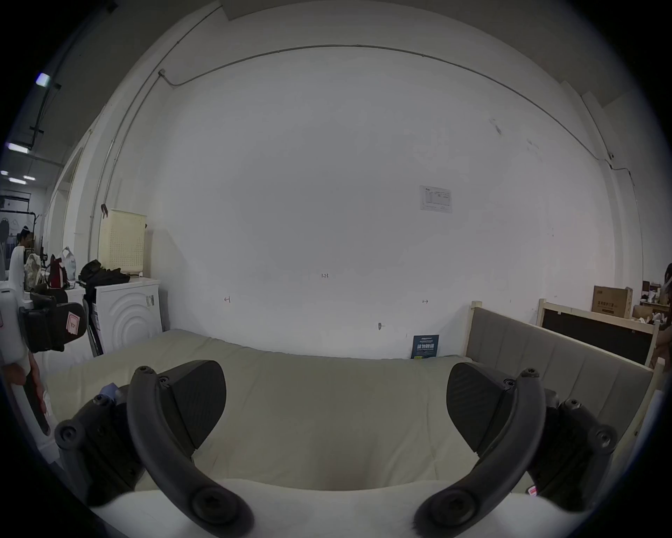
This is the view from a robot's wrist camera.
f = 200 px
[request] The spot at pixel [273, 384] is how far from the camera?
(A) 13.0 inches (B) 28.7 inches (C) 19.3 inches
[reply] (B)
[request] please estimate depth for the spot at pixel [371, 302]
(A) 44.4 inches (B) 21.0 inches
[reply] (A)
[request] What's the depth of the spot at pixel [309, 326] in this frame?
(A) 70.0 inches (B) 45.0 inches (C) 109.0 inches (D) 169.6 inches
[reply] (B)
[request] Find the distance between the spot at pixel [301, 122] and the camera.
(A) 67.3 inches (B) 44.3 inches
[reply] (B)
[request] What's the distance to the spot at pixel [288, 170] from the camera position?
(A) 148.8 inches (B) 81.6 inches (C) 44.8 inches (D) 24.6 inches
[reply] (C)
[request] Please report the distance between the lens and the spot at pixel [352, 308].
(A) 44.6 inches (B) 398.7 inches (C) 192.1 inches (D) 92.5 inches
[reply] (A)
[request] I'm wondering how far the spot at pixel [506, 292] is from the spot at pixel [288, 170].
(A) 36.2 inches (B) 66.7 inches
[reply] (B)
